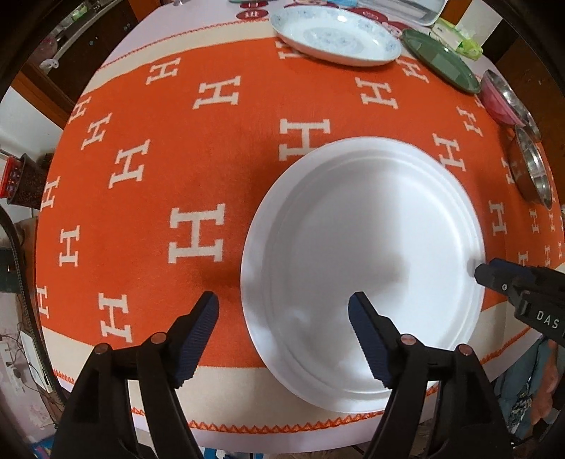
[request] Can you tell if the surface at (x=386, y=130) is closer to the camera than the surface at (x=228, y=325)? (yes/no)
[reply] No.
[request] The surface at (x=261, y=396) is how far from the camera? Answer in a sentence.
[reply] It's about 143 mm away.
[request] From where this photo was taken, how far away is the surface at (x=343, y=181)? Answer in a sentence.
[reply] It's about 159 mm away.
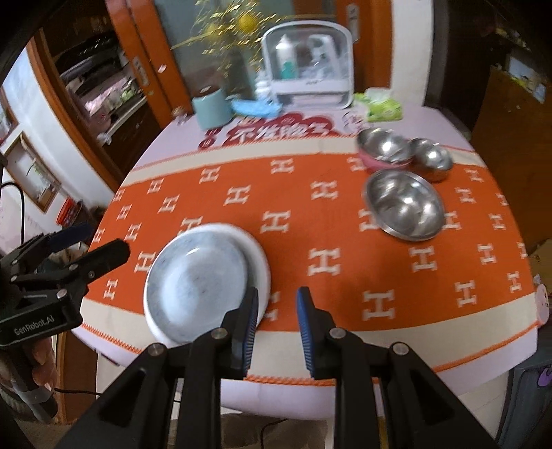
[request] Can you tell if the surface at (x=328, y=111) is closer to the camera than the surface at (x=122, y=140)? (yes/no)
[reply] Yes.
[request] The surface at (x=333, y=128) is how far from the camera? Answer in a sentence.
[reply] It's about 505 mm away.
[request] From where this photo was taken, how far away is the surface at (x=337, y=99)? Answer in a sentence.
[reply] It's about 536 mm away.
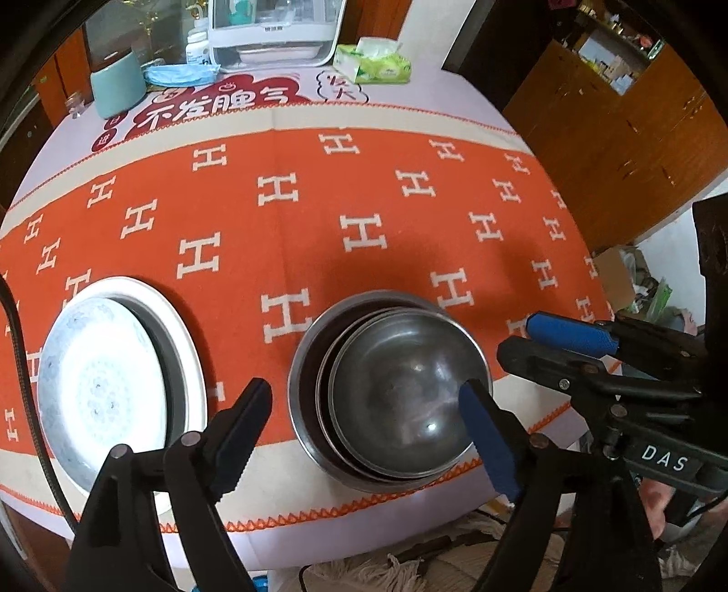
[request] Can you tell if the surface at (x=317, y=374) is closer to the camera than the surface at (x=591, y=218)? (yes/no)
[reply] Yes.
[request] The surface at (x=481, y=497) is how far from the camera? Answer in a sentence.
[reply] It's about 223 mm away.
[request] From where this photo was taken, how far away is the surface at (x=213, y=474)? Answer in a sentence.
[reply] It's about 64 mm away.
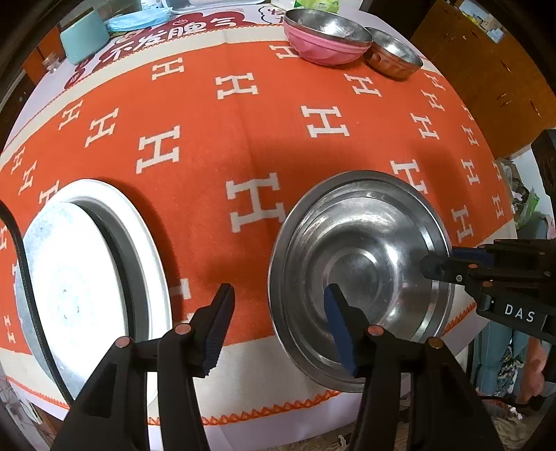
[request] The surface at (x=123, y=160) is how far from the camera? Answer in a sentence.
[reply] It's about 164 mm away.
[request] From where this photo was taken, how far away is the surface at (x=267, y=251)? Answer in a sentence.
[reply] It's about 166 mm away.
